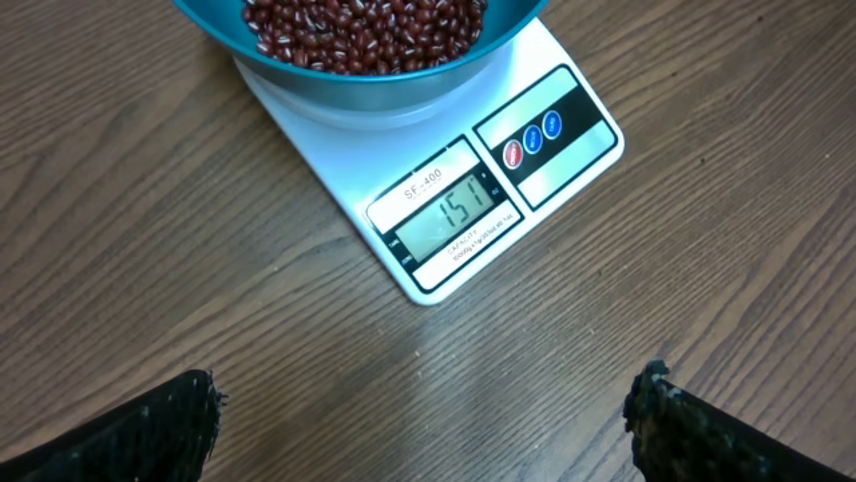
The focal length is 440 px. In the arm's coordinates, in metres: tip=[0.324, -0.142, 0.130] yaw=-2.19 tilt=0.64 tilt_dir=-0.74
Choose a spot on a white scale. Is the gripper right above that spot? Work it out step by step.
White scale: pixel (447, 173)
Going straight down, the gripper lands at: (405, 351)
Error right in the image ≈ 0.019 m
Error up in the image ≈ 0.092 m
Image right, in the arm's axes = (cos(yaw), sin(yaw)) = (cos(-2.19), sin(-2.19)) = (-0.580, -0.814)
Image up, in the arm's axes = (-sin(yaw), cos(yaw)) = (0.814, -0.580)
Move = error right * image right + error up * image up = 0.019 * (-0.580, -0.814) + 0.092 * (0.814, -0.580) = (0.064, -0.069) m
Goal = tip + move = (0.324, -0.142) + (0.064, -0.069) = (0.388, -0.211) m
Length of the move = sqrt(0.064^2 + (-0.069)^2) = 0.094 m
Lined up (within 0.02 m)? 0.094 >= 0.02, so no
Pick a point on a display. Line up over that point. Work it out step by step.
Display: pixel (459, 206)
Going straight down, the gripper lands at: (405, 351)
Error right in the image ≈ 0.026 m
Error up in the image ≈ 0.075 m
Image right, in the arm's axes = (cos(yaw), sin(yaw)) = (cos(-2.19), sin(-2.19)) = (-0.580, -0.814)
Image up, in the arm's axes = (-sin(yaw), cos(yaw)) = (0.814, -0.580)
Move = error right * image right + error up * image up = 0.026 * (-0.580, -0.814) + 0.075 * (0.814, -0.580) = (0.046, -0.065) m
Goal = tip + move = (0.324, -0.142) + (0.046, -0.065) = (0.370, -0.207) m
Length of the move = sqrt(0.046^2 + (-0.065)^2) = 0.080 m
Already lined up (within 0.02 m)? 0.080 >= 0.02, so no
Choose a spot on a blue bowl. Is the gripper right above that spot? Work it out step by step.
Blue bowl: pixel (355, 93)
Going straight down, the gripper lands at: (405, 351)
Error right in the image ≈ -0.023 m
Error up in the image ≈ 0.098 m
Image right, in the arm's axes = (cos(yaw), sin(yaw)) = (cos(-2.19), sin(-2.19)) = (-0.580, -0.814)
Image up, in the arm's axes = (-sin(yaw), cos(yaw)) = (0.814, -0.580)
Move = error right * image right + error up * image up = -0.023 * (-0.580, -0.814) + 0.098 * (0.814, -0.580) = (0.093, -0.038) m
Goal = tip + move = (0.324, -0.142) + (0.093, -0.038) = (0.417, -0.180) m
Length of the move = sqrt(0.093^2 + (-0.038)^2) = 0.100 m
Lined up (within 0.02 m)? 0.100 >= 0.02, so no
